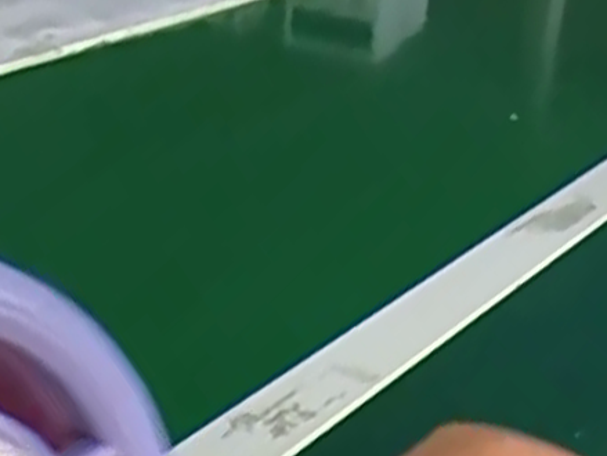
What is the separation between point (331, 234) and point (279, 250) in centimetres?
6.9

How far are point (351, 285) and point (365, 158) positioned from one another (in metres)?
0.168

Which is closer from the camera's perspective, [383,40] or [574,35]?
[383,40]

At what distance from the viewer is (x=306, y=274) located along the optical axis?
129.2 cm

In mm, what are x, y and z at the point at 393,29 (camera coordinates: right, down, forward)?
(114, -252, 1256)

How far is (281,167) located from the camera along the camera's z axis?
1.281 meters

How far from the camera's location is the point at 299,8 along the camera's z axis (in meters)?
1.234

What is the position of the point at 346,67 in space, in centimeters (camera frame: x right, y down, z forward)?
(5.3, -19.9, 122.8)

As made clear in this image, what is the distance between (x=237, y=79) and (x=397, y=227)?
29.2 cm

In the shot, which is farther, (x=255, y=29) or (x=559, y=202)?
(x=255, y=29)

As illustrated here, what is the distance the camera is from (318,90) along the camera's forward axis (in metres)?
1.235

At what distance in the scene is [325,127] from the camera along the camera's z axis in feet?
4.126

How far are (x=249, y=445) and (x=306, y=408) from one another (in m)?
0.034

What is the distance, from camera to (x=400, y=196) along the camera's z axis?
1309mm

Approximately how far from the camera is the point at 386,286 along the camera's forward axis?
4.350 ft

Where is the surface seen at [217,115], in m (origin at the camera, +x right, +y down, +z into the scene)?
(-0.106, -0.140, 1.257)

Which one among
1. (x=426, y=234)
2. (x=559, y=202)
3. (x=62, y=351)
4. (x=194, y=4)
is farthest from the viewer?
(x=426, y=234)

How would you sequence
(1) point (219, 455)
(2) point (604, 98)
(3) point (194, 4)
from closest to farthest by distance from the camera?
1. (1) point (219, 455)
2. (3) point (194, 4)
3. (2) point (604, 98)

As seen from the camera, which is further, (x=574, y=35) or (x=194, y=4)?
(x=574, y=35)

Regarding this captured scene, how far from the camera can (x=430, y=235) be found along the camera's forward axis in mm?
1321

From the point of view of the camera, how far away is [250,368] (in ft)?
4.247

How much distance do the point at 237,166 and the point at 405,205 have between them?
0.235 metres

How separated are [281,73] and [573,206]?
2.172ft
